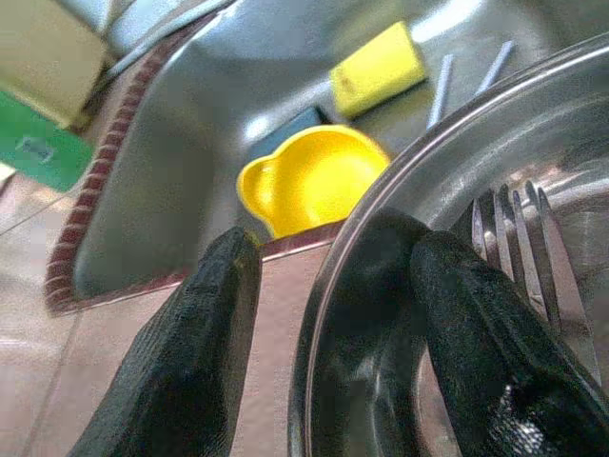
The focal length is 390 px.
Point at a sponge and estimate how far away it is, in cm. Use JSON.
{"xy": [385, 66], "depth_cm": 38.2}
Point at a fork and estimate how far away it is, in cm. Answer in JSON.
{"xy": [534, 259], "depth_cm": 10.6}
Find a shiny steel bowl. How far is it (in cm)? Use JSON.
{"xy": [366, 399], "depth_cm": 11.0}
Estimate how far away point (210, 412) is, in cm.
6.3
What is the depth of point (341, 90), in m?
0.410
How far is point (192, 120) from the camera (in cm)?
46.1
